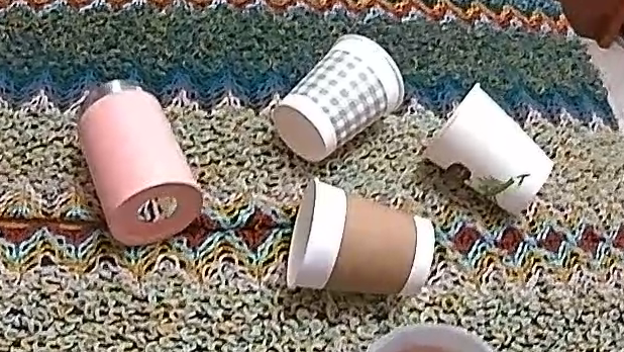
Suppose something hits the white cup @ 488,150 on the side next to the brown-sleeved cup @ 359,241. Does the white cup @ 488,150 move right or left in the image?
right

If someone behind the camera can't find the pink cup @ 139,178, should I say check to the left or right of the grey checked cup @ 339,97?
left

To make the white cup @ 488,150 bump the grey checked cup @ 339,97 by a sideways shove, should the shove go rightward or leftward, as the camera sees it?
leftward

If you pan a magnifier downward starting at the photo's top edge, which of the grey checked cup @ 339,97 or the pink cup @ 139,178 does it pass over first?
the grey checked cup

